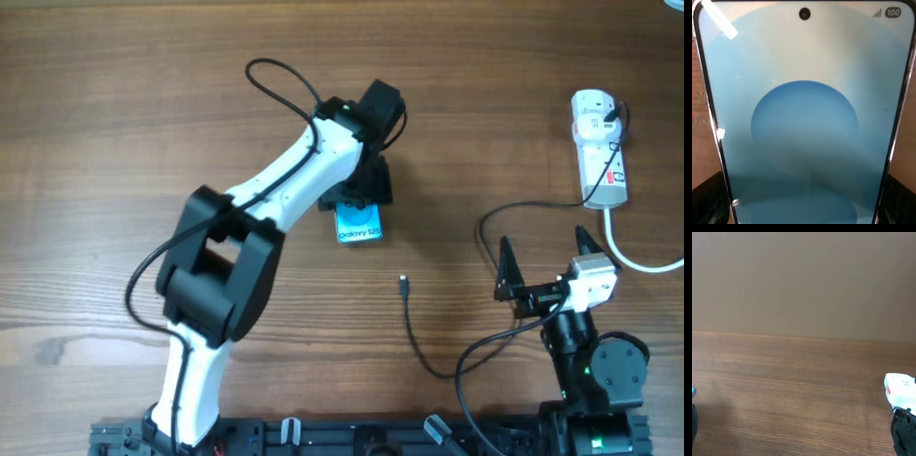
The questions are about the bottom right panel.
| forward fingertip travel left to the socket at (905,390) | 0.188m. |
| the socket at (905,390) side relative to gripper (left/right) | Right. |
